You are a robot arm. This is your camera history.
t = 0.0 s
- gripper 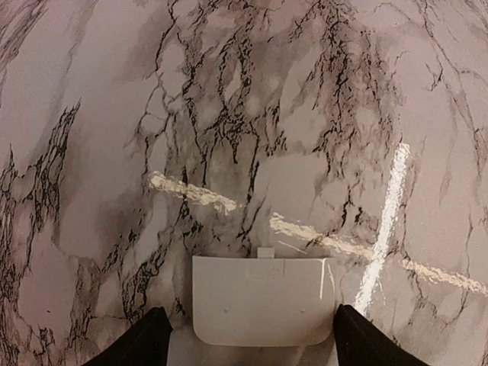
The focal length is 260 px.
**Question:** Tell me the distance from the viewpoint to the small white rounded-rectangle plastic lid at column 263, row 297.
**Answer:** 3.5 inches

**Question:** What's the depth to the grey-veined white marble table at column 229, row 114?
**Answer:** 4.3 inches

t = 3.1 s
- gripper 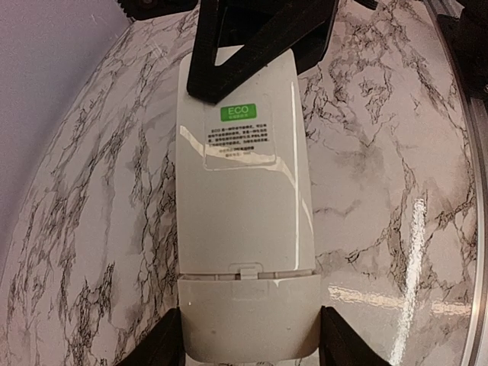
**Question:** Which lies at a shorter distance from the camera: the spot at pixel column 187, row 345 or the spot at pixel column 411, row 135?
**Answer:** The spot at pixel column 187, row 345

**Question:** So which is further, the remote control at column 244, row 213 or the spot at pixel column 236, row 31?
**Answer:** The spot at pixel column 236, row 31

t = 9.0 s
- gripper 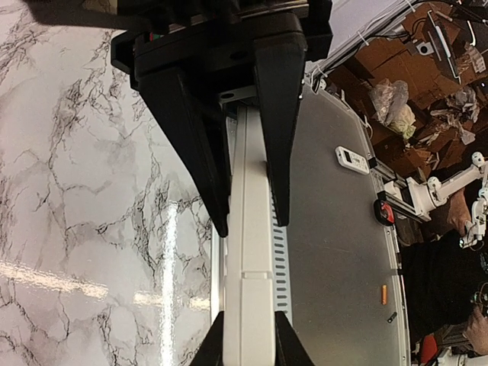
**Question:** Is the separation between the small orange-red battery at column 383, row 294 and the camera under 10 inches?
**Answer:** Nope

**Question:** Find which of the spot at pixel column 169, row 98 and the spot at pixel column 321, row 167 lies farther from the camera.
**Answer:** The spot at pixel column 321, row 167

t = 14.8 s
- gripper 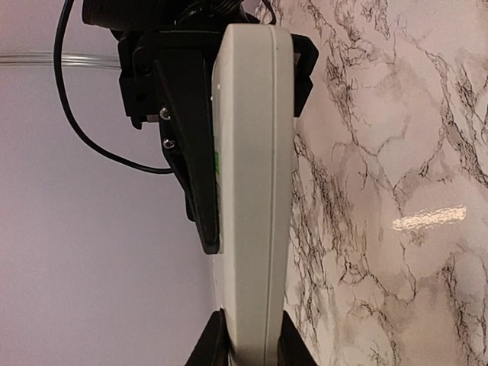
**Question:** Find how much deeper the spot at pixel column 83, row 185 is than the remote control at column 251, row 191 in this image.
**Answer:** 21.1 inches

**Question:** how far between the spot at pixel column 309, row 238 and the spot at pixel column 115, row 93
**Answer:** 27.9 inches

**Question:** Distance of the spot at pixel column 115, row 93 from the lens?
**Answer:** 27.2 inches

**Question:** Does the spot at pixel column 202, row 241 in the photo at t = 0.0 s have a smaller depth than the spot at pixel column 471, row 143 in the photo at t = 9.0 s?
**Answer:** Yep

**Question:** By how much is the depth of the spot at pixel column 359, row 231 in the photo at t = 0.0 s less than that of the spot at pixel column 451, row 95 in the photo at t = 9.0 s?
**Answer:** 84.5 inches

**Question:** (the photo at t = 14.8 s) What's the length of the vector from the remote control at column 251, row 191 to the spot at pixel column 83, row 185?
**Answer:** 27.5 inches

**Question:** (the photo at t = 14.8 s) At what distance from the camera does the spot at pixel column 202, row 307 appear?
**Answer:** 26.1 inches

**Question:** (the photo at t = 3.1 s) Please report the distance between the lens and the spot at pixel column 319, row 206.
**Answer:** 9.3 inches

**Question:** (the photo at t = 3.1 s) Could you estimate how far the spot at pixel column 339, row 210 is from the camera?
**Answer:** 9.1 inches

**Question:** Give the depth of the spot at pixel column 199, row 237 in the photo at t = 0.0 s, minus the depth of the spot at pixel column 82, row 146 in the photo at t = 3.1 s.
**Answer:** -11.1 inches

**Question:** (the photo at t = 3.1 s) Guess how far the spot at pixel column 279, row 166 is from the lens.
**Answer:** 3.8 inches

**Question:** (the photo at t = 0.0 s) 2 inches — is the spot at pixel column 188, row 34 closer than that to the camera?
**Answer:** Nope

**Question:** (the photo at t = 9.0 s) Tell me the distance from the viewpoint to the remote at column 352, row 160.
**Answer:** 23.2 inches

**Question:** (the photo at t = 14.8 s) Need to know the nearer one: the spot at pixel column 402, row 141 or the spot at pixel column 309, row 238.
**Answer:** The spot at pixel column 402, row 141

